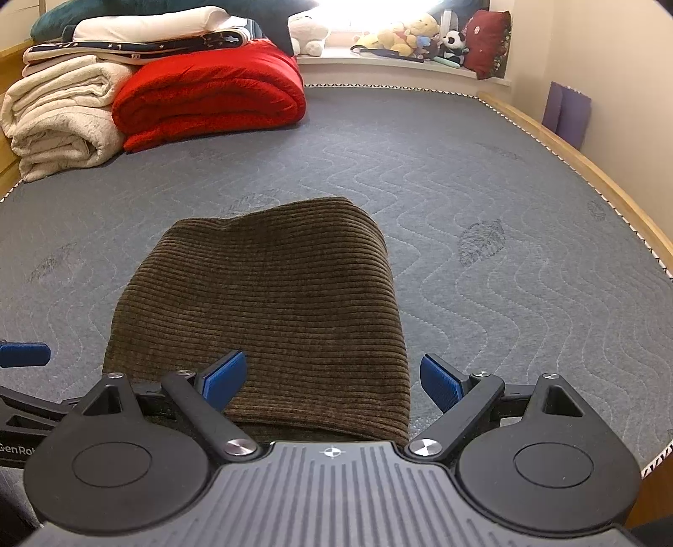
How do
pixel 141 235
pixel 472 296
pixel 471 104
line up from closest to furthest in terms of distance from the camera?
1. pixel 472 296
2. pixel 141 235
3. pixel 471 104

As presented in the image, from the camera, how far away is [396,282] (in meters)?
0.404

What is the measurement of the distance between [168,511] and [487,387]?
0.087m

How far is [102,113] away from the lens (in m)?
0.656

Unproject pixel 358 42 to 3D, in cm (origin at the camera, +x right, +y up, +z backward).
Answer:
(11.9, 128.0, -130.9)

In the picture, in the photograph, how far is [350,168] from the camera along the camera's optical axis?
63.0cm

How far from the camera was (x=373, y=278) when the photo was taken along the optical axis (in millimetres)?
270

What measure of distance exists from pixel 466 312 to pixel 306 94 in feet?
3.663

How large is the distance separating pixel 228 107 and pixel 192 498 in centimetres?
90.6

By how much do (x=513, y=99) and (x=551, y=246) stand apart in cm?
124.7

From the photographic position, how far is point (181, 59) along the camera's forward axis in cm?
64.3

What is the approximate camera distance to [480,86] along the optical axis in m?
1.178

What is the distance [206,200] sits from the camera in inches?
21.65

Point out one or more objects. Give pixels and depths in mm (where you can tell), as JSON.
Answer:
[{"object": "folded red quilt", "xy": [210, 97], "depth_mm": 695}, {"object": "wooden bed rail", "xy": [609, 189]}]

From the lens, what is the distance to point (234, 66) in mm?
643

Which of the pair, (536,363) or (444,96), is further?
(444,96)

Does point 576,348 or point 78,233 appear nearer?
point 576,348

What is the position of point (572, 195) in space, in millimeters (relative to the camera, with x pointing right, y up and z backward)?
(610, 232, -624)
